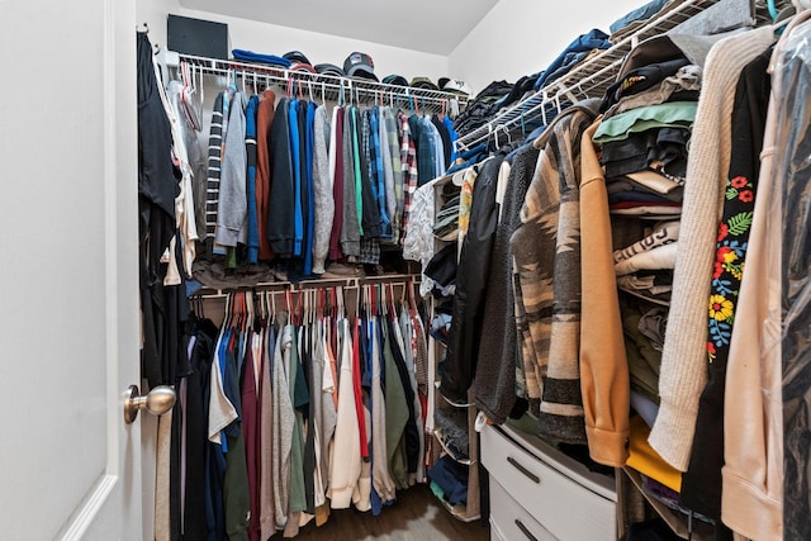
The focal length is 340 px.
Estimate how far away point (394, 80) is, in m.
1.920
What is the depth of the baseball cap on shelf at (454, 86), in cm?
203.7
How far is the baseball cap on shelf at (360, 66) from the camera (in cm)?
184.8
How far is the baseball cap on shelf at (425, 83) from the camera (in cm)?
197.6
